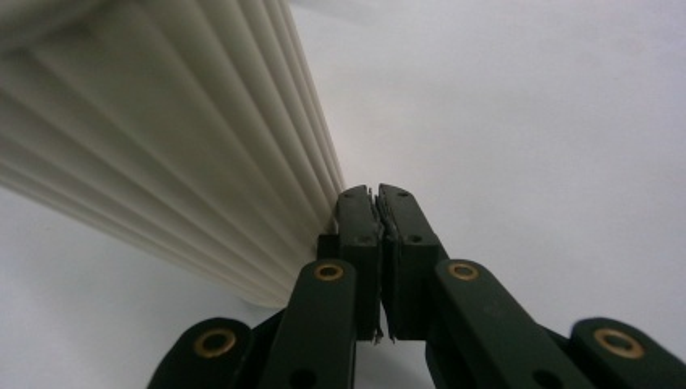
The distance between the lens and the point at (486, 172) is 14 cm.
Relative to the camera, the point at (364, 265) sits at a depth of 8 cm.
Measured point to point, the point at (486, 172) and the point at (364, 265) are 8 cm apart.
